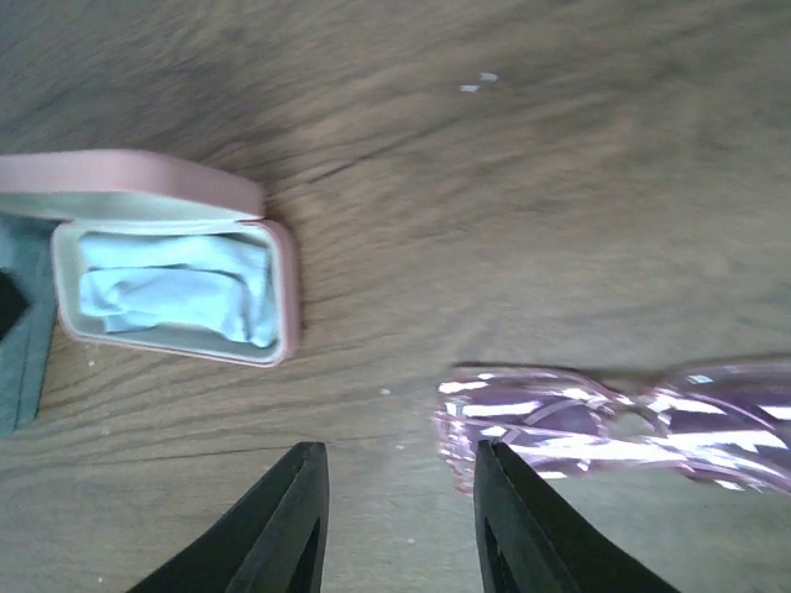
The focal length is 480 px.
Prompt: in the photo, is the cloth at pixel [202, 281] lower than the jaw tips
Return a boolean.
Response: false

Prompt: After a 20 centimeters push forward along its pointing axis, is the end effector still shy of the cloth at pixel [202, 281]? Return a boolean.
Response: false

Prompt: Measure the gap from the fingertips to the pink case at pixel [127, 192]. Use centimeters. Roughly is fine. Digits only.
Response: 13

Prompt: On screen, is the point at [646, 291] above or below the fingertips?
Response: above

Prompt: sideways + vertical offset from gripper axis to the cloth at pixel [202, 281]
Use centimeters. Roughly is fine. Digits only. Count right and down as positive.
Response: -10, 2

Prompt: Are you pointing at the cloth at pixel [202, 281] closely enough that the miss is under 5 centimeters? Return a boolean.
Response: false

